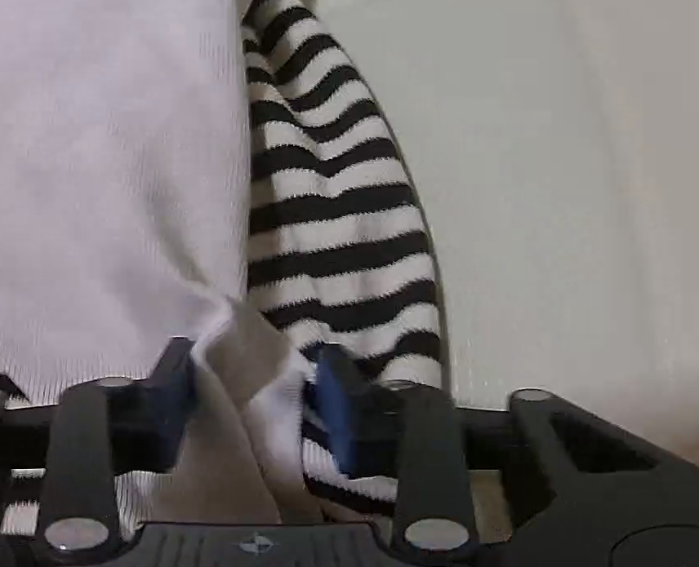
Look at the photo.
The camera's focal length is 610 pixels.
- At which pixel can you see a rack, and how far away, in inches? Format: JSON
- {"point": null, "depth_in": null}
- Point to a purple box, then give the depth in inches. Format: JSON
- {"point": null, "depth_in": null}
